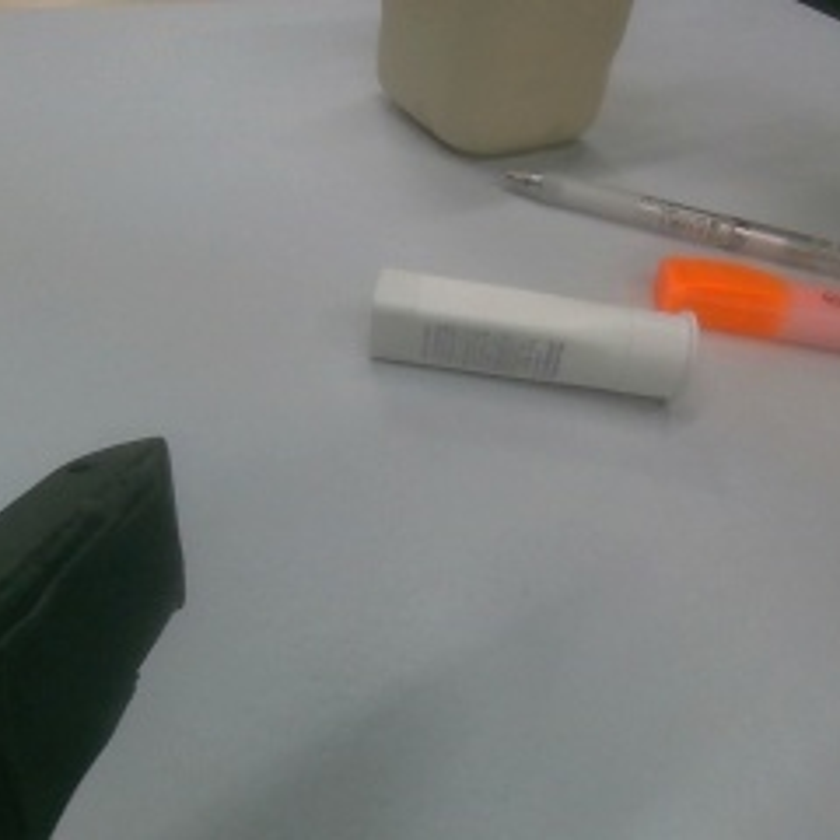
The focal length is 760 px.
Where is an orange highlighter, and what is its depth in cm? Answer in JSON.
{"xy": [743, 302], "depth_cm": 24.8}
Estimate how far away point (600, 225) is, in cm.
29.2
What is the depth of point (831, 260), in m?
0.296
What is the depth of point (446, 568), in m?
0.170
